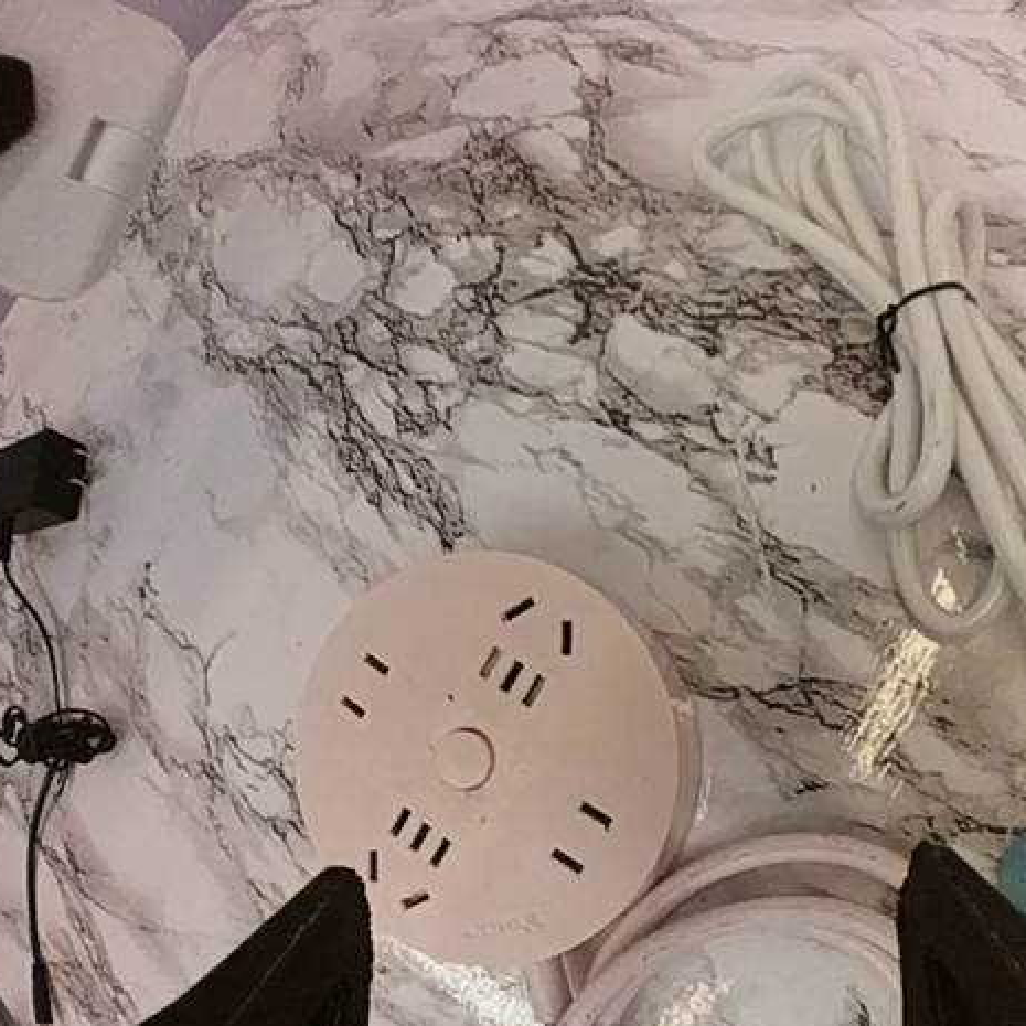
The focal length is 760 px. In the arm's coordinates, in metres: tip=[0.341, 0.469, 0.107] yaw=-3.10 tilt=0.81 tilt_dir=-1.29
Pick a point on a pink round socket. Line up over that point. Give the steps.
Pink round socket: pixel (493, 740)
Where the gripper would land: (714, 844)
Gap right in the image ≈ -0.046 m
Gap up in the image ≈ 0.026 m
Image right, in the arm's axes = (cos(yaw), sin(yaw)) = (cos(-3.10), sin(-3.10)) = (-0.999, -0.042)
Image up, in the arm's axes = (-sin(yaw), cos(yaw)) = (0.042, -0.999)
Move = gap right × image right + gap up × image up = -0.046 × (-0.999, -0.042) + 0.026 × (0.042, -0.999) = (0.047, -0.024) m
New position = tip + move = (0.341, 0.469) + (0.047, -0.024) = (0.388, 0.445) m
Distance to move = √(0.047² + (-0.024)²) = 0.053 m
Lined up to begin with (within 0.02 m)? 0.053 ≥ 0.02, so no
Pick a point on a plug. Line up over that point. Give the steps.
Plug: pixel (31, 495)
Where the gripper would land: (714, 844)
Gap right in the image ≈ -0.262 m
Gap up in the image ≈ 0.112 m
Image right, in the arm's axes = (cos(yaw), sin(yaw)) = (cos(-3.10), sin(-3.10)) = (-0.999, -0.042)
Image up, in the arm's axes = (-sin(yaw), cos(yaw)) = (0.042, -0.999)
Move = gap right × image right + gap up × image up = -0.262 × (-0.999, -0.042) + 0.112 × (0.042, -0.999) = (0.266, -0.101) m
New position = tip + move = (0.341, 0.469) + (0.266, -0.101) = (0.607, 0.368) m
Distance to move = √(0.266² + (-0.101)²) = 0.285 m
Lined up to begin with (within 0.02 m)? 0.285 ≥ 0.02, so no
